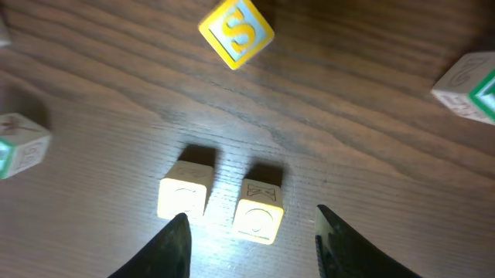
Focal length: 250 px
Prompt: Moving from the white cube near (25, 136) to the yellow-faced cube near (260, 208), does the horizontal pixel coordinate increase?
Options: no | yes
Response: yes

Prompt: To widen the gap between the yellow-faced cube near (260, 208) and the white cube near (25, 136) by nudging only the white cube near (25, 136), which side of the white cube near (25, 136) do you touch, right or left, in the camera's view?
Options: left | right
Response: right

